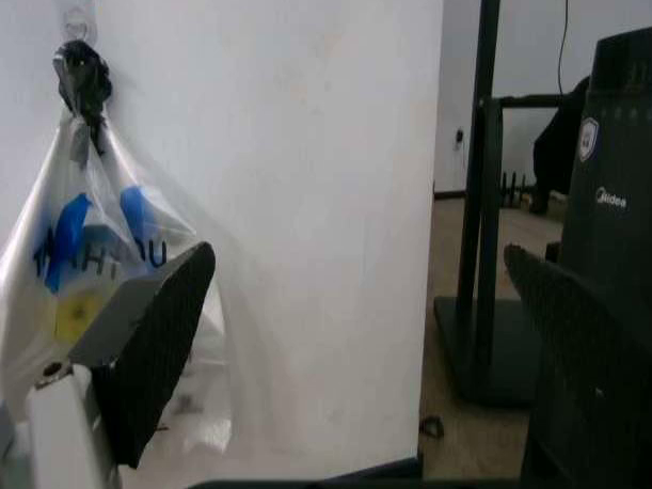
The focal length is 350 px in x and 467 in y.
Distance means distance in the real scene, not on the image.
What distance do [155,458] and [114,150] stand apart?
363 mm

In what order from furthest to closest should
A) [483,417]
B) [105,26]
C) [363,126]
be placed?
1. [483,417]
2. [363,126]
3. [105,26]

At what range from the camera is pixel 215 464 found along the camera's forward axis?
0.58m

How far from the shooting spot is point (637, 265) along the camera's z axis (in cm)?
40.7

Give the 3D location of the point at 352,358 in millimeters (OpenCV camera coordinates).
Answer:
(47, 151, 613)

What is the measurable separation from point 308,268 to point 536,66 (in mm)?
2748

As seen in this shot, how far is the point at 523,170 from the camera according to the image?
9.031 feet

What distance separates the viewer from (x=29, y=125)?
0.43 m

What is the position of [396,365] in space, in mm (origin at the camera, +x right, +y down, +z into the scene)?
(130, 168, 640)

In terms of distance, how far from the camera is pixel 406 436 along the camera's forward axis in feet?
2.23

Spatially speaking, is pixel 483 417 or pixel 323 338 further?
pixel 483 417

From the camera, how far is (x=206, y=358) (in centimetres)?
48.7

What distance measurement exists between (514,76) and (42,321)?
293.6 centimetres

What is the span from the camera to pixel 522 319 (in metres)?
1.09

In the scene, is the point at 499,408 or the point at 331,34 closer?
the point at 331,34

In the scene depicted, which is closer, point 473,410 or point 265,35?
point 265,35

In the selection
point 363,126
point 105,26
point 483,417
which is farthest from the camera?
point 483,417

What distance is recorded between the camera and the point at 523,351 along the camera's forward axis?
96.1 centimetres

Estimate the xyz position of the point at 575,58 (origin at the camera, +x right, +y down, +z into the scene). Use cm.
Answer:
(186.3, -104.2, 259.5)

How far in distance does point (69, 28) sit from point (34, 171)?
5.68 inches

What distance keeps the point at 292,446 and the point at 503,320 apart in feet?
2.54

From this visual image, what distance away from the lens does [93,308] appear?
46.8cm

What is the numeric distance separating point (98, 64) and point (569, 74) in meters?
3.13
